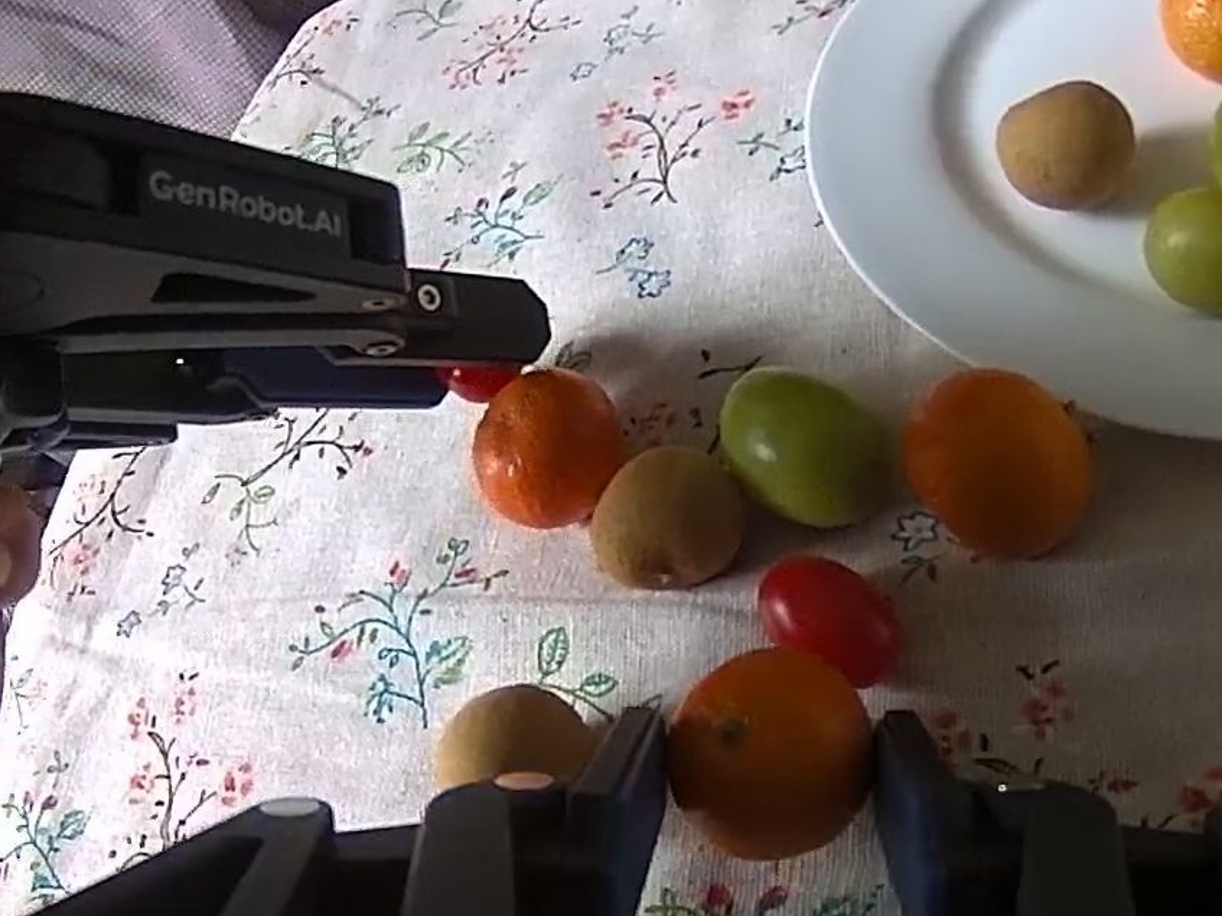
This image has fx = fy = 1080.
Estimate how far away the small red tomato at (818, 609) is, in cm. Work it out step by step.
Real size ≈ 2.5 cm
Edge pixels: (762, 580), (899, 651)
Size in the image = √((899 − 762)² + (651 − 580)²) = 154 px
Distance = focal length × real size / size in the image = 1080 × 2.5 / 154 = 17.5 cm
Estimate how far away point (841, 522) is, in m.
0.193
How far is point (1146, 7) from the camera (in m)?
0.244
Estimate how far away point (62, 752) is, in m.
0.239
